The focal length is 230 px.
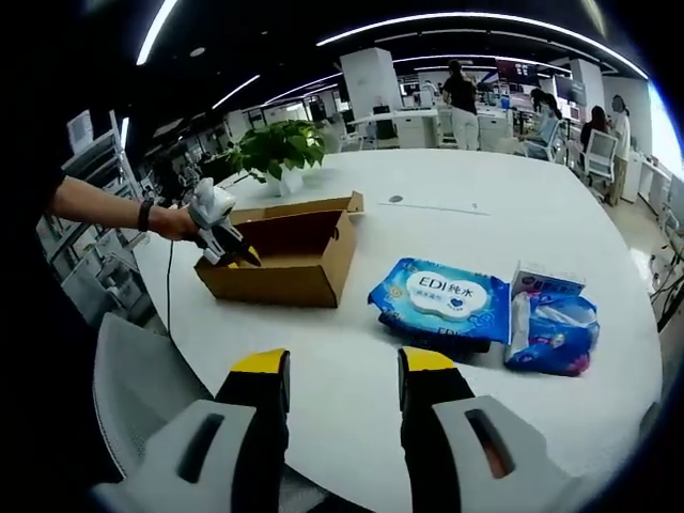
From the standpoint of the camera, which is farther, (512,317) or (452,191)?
(452,191)

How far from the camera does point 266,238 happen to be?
49.6 centimetres

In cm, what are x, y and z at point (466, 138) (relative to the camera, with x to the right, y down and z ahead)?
(145.6, -134.8, 212.4)

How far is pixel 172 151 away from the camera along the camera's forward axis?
4156 millimetres

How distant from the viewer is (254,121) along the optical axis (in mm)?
5069

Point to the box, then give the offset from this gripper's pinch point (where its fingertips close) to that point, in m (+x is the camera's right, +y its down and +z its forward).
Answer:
(283, 257), offset (-0.143, -0.045, 0.361)

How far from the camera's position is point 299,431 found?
20.0 cm

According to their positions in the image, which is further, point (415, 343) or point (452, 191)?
point (452, 191)

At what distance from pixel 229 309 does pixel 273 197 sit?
22.70 inches

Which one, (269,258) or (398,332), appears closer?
(398,332)

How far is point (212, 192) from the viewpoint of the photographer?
33.5cm

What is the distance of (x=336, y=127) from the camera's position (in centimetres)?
478.2

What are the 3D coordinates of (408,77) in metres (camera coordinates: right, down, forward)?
(1.746, -4.657, 4.469)

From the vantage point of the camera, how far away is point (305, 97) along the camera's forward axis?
4.94 m

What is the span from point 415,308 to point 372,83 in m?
5.81

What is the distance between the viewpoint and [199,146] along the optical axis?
4620 millimetres

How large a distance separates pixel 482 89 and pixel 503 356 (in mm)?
5826

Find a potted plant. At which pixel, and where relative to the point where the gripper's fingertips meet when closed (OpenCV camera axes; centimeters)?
(277, 150), offset (-23.7, -40.8, 56.9)

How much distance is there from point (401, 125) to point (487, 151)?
1261mm

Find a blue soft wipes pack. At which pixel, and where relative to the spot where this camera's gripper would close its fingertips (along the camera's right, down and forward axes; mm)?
(445, 299), offset (114, 3, 126)
